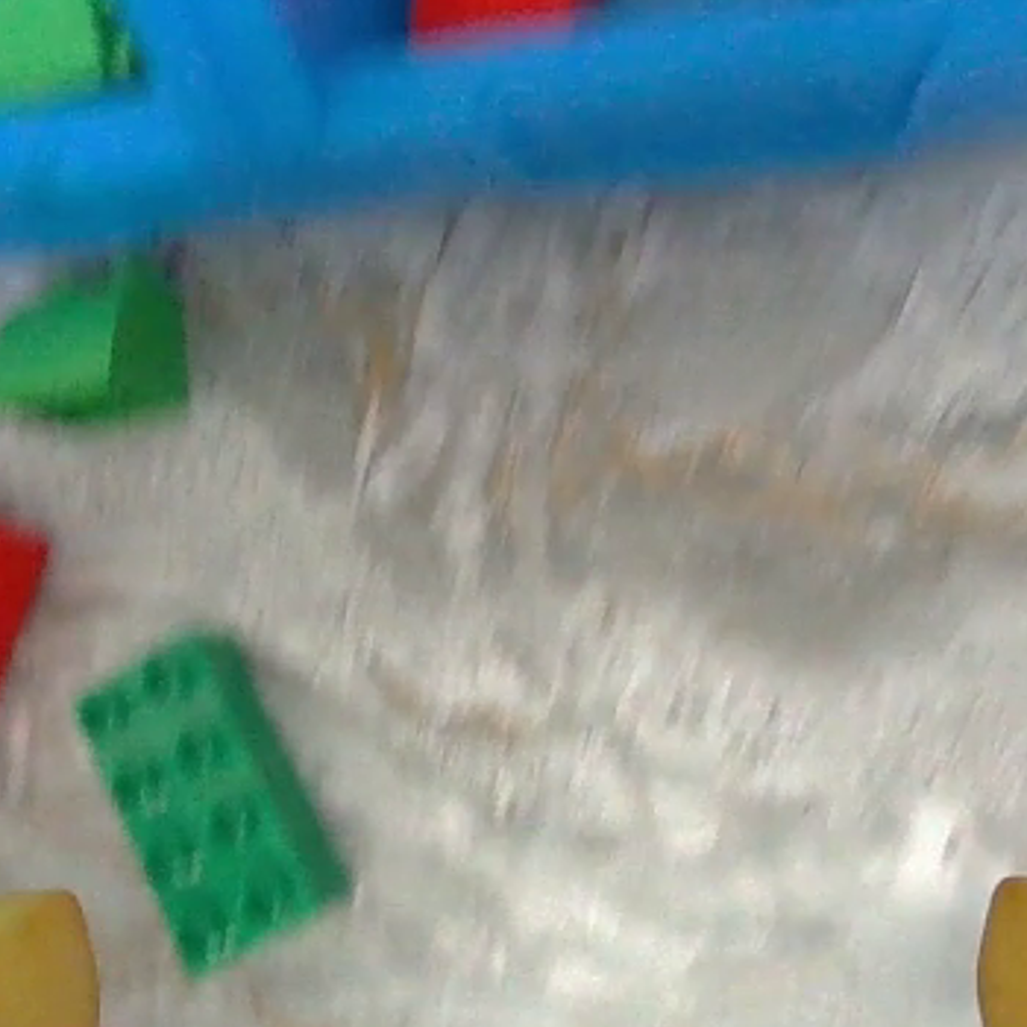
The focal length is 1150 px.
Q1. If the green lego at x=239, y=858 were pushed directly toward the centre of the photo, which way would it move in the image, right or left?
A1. right

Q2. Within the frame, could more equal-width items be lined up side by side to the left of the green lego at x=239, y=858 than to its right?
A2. no

